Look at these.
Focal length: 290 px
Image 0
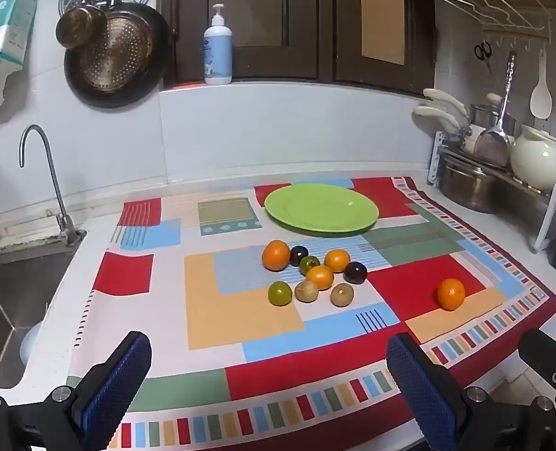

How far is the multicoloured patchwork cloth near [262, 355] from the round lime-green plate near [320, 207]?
approx. 35.8 cm
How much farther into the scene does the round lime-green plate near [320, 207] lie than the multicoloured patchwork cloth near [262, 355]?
approx. 30.2 cm
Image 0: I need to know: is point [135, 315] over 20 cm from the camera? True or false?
true
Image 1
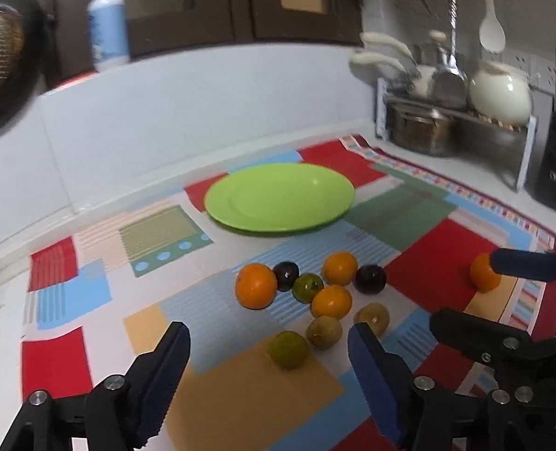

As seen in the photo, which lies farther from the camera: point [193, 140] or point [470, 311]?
point [193, 140]
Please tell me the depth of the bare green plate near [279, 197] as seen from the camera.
approx. 43.2 cm
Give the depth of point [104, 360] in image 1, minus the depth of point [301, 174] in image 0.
-45.2 cm
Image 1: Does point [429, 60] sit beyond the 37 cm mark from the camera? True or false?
true
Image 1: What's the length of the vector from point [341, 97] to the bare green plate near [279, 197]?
approx. 35.2 cm
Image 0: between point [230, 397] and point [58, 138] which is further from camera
point [58, 138]
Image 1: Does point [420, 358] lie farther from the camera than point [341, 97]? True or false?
false
